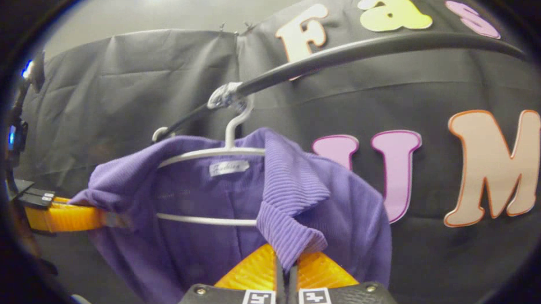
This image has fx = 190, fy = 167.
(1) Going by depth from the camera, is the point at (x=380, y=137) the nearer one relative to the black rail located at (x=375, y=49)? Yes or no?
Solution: No
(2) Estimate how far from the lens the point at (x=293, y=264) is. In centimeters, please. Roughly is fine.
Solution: About 9 centimeters
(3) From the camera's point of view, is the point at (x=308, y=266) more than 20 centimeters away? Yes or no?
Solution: No
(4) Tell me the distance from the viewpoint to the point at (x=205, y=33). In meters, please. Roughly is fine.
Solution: About 0.74 meters
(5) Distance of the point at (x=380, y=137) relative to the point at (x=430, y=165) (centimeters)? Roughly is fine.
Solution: About 14 centimeters
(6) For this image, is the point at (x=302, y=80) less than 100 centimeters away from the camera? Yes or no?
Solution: Yes
